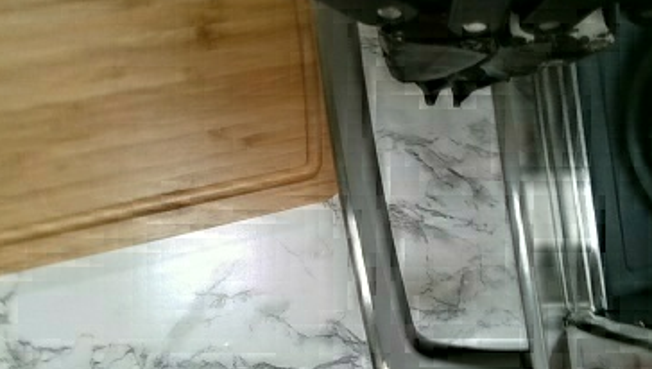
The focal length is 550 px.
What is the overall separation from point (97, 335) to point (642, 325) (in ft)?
0.99

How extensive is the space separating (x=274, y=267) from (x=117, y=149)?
0.11 metres

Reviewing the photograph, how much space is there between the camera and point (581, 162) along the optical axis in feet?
1.06

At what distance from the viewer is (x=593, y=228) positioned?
323 mm

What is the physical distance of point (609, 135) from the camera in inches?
13.21

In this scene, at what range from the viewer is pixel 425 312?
0.35 m

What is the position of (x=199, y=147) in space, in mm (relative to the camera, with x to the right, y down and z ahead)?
(-72, -21, 317)

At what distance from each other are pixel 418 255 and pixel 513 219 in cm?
6.5

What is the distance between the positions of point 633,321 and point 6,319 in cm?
34.8

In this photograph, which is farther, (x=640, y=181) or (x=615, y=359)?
(x=640, y=181)

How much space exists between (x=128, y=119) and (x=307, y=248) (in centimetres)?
12.8

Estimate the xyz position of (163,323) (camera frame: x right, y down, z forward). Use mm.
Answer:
(-96, 82, 331)

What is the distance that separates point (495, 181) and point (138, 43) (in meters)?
0.23

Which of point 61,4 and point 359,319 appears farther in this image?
point 359,319

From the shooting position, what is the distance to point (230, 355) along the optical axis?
1.104 ft

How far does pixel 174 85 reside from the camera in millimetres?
316

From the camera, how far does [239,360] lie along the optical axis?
33.7cm

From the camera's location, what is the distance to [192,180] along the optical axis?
317mm

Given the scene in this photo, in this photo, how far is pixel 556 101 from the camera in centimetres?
32.6

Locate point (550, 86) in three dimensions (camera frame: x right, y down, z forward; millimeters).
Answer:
(134, -58, 326)
